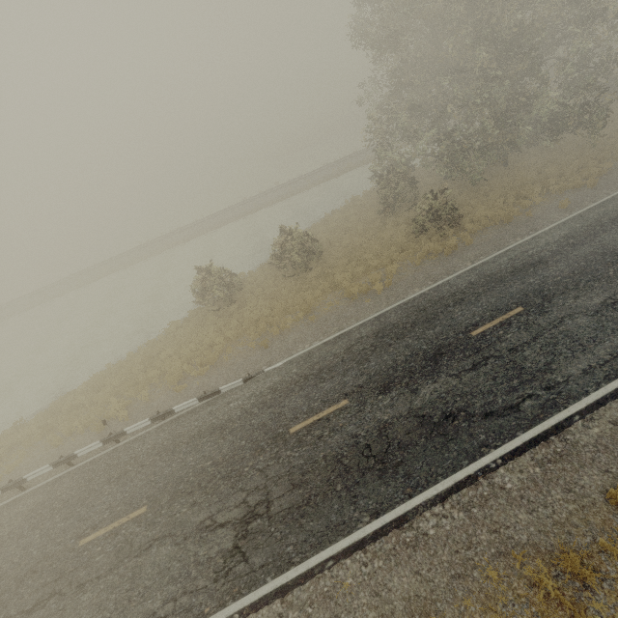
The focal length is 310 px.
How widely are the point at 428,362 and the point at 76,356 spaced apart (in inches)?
950

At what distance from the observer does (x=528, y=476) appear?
25.0 feet

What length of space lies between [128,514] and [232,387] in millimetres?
5278

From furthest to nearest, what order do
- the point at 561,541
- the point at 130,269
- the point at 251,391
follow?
the point at 130,269 > the point at 251,391 > the point at 561,541

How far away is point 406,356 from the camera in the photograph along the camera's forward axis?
37.7 feet

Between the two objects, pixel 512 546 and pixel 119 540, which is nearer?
pixel 512 546

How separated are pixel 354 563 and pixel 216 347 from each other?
1111 cm

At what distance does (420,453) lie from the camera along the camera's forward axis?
866 centimetres

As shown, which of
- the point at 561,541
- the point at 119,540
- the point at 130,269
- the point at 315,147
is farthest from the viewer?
the point at 315,147

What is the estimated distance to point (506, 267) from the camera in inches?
539

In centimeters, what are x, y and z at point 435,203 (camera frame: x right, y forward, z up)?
(713, 1734, 593)

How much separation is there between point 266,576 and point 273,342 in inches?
362

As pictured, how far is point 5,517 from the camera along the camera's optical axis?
11727 millimetres

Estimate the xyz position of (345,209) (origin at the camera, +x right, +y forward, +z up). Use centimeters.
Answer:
(321, 2736, 885)

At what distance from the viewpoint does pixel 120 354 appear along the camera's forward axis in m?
20.2

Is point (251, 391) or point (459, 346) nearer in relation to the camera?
point (459, 346)

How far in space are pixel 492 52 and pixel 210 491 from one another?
24.3 m

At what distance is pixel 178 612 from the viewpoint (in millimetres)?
7570

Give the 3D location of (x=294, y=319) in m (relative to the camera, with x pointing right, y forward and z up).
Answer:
(-0.73, 16.02, -0.53)

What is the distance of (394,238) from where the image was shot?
19719 millimetres

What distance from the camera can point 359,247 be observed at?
64.3ft

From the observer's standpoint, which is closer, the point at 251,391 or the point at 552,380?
the point at 552,380
